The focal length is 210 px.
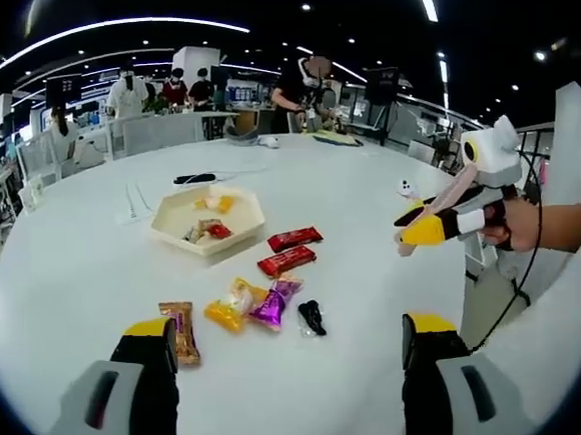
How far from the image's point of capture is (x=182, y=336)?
0.17 m

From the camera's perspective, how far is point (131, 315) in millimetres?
189

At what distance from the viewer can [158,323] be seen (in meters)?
0.08

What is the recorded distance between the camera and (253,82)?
16.458ft

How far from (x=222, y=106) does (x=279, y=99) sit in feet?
8.85

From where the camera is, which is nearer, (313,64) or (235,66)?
(313,64)

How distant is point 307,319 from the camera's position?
0.23 meters

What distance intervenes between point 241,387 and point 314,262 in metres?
0.22

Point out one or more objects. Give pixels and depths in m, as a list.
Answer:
- cream hexagonal tray (174, 205): 0.392 m
- white round table (361, 301): 0.269 m
- purple packet (271, 304): 0.233 m

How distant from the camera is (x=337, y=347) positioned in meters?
0.21

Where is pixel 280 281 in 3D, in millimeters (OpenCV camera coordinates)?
(-12, 84, 267)

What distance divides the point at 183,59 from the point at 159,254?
602.2cm

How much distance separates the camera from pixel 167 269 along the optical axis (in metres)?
0.27

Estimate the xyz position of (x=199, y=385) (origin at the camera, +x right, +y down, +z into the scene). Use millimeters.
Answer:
(-88, 165, 145)

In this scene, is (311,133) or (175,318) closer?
(175,318)

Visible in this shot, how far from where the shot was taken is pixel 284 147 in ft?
3.35

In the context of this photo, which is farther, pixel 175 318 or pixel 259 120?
pixel 259 120

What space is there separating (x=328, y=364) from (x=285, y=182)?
500 millimetres
